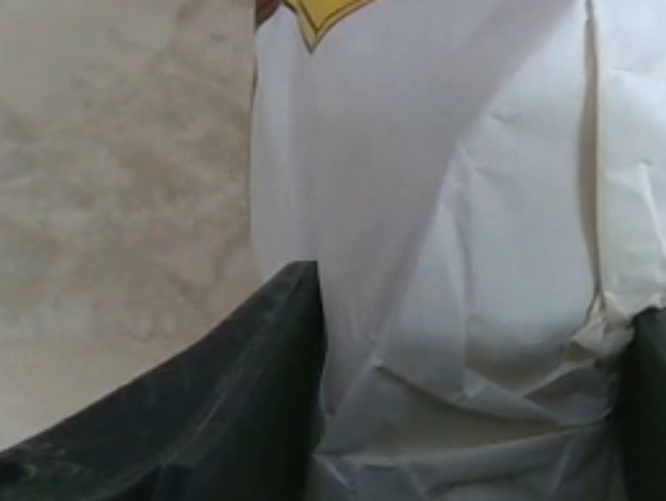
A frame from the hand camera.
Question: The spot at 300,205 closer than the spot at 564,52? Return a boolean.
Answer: false

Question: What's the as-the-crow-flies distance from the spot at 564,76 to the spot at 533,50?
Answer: It's about 0.004 meters.

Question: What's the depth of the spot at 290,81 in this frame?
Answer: Around 0.145 meters.

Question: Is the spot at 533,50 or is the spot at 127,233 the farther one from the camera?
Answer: the spot at 127,233

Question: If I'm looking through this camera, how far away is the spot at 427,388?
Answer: I'd say 0.111 meters.

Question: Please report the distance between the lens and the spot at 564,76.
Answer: 0.100 meters or so.

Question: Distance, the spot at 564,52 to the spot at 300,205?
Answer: Approximately 0.049 meters.

